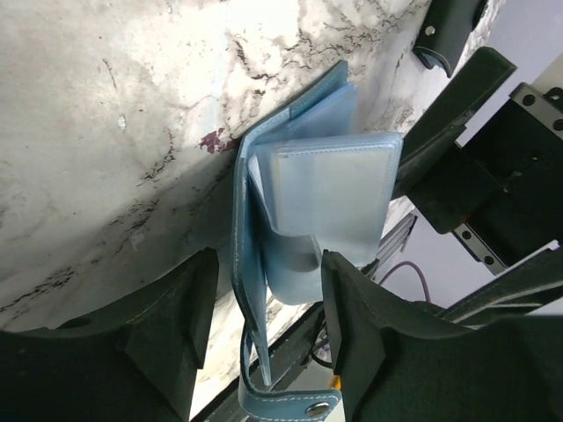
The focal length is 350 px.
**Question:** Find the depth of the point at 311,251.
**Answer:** 17.4cm

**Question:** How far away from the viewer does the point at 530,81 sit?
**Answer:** 55.1cm

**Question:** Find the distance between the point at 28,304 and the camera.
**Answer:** 10.2cm

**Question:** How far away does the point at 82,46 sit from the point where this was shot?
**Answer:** 8.4cm

